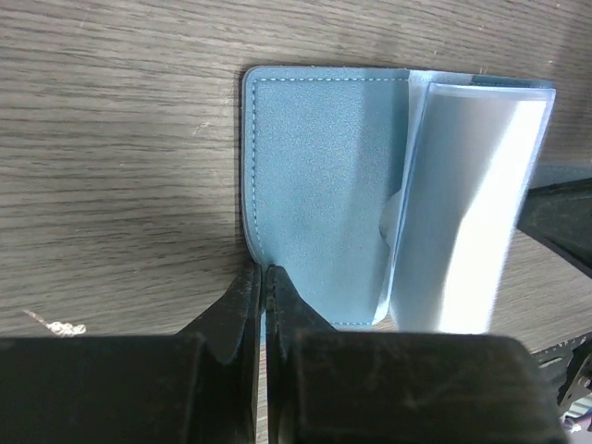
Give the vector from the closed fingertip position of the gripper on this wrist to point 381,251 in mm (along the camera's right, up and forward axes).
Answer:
(48, 7, 17)

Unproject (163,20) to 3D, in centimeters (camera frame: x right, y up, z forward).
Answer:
(-3.4, 5.2, 10.1)

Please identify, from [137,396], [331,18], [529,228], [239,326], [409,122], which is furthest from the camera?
[529,228]

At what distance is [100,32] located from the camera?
95 mm

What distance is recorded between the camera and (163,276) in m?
0.131

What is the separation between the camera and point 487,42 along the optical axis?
0.540 feet

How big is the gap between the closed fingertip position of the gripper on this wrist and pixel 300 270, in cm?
1.5

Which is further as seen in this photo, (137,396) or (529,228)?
(529,228)

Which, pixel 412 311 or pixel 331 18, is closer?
pixel 331 18

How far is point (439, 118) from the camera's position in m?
0.139

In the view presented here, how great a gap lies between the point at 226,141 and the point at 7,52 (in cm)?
5.9

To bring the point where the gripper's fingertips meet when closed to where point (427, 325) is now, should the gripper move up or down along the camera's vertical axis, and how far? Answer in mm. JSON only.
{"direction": "down", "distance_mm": 19}

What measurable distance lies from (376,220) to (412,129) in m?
0.037

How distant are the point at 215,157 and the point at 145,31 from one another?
1.57 inches

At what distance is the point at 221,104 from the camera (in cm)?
11.8

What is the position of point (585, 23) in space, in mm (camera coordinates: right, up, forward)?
(132, 91, 192)

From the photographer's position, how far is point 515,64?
17.9 centimetres

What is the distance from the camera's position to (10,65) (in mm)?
88

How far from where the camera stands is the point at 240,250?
0.143 meters

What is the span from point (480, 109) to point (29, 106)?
0.418 feet

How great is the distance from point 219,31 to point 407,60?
0.072 meters

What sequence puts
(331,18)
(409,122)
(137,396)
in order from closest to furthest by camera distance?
(137,396) < (331,18) < (409,122)

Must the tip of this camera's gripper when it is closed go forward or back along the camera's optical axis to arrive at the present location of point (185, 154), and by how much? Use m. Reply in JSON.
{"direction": "back", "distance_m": 0.030}

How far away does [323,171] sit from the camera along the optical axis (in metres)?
0.142

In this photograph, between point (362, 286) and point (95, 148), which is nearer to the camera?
point (95, 148)

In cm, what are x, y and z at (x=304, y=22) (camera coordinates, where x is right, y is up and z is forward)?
(0.3, 6.1, 12.2)

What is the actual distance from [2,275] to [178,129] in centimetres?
6.4
